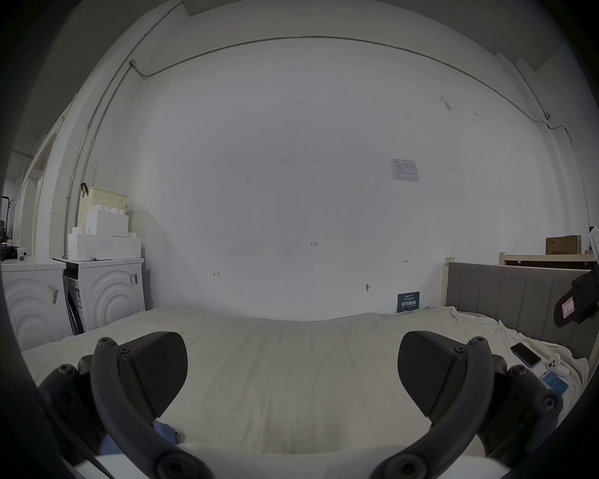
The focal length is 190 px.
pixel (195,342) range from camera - 681 mm
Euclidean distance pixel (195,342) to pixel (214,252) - 636 mm
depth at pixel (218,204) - 1199 mm
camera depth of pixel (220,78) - 1263 mm
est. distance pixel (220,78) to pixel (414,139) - 1790 mm
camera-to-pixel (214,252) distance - 1186 mm
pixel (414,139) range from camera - 1179 mm
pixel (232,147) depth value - 1215 mm
